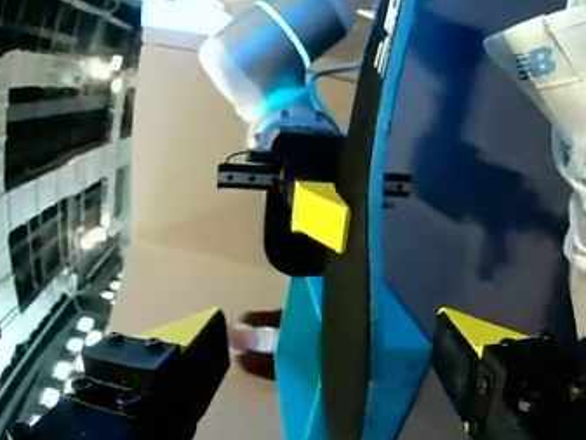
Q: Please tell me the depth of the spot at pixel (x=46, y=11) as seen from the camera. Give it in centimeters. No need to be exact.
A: 372 cm
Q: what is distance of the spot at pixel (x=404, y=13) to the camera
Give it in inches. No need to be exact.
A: 4 in
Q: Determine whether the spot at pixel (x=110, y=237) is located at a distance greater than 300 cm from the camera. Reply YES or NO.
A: YES
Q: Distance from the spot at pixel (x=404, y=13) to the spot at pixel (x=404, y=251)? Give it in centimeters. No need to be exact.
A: 49 cm
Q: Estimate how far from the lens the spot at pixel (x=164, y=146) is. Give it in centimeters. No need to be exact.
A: 240 cm
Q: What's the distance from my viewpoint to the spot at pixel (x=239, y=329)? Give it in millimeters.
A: 2256 mm
